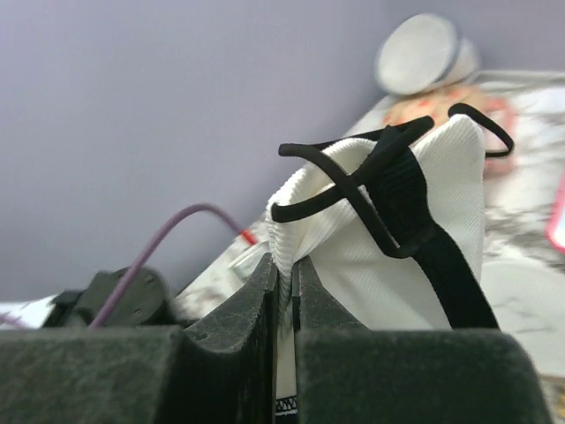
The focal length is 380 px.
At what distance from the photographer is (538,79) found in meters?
0.65

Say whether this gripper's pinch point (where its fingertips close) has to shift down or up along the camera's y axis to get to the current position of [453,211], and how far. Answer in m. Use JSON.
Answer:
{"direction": "up", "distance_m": 0.020}

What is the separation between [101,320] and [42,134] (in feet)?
1.35

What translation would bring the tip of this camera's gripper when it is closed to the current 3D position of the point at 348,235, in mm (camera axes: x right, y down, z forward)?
(24, -10, 3)

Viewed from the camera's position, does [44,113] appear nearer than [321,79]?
Yes

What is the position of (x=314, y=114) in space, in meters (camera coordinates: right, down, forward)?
(0.070, -0.209, 0.818)

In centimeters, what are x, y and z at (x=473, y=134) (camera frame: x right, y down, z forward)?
(7.7, -3.1, 14.9)

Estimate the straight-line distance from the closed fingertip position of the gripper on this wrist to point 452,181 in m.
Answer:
0.08

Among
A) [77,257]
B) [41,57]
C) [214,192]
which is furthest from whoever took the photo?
[214,192]

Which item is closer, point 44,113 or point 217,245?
point 44,113

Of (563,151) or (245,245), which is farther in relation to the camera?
(245,245)

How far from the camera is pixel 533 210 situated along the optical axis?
482 mm

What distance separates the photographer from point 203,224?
0.76 meters

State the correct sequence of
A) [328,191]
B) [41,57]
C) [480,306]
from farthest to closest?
[41,57], [480,306], [328,191]

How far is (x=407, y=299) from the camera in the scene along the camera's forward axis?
0.17 metres

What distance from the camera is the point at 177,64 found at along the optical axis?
25.46 inches

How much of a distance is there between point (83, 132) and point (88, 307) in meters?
0.40

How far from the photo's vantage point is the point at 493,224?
499 mm

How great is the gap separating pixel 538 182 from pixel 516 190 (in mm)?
29

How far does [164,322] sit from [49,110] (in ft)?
1.42

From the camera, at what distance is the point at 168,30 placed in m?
0.62

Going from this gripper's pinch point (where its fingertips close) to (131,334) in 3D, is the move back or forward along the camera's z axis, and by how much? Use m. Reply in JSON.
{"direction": "back", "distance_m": 0.114}

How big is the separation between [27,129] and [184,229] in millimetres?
293

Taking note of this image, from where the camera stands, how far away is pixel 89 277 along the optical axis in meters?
0.68

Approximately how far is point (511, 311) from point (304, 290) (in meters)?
0.40

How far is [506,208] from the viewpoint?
1.660 feet

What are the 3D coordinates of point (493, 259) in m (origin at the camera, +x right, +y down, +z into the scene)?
(0.268, 0.060, 0.467)
